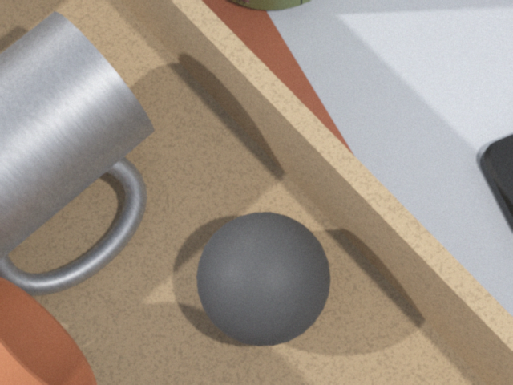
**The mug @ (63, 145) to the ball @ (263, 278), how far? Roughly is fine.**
Best guess: 9 cm.

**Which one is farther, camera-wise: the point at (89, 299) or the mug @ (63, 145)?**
The point at (89, 299), it's more distant.

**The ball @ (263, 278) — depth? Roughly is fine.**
Roughly 34 cm from the viewpoint.

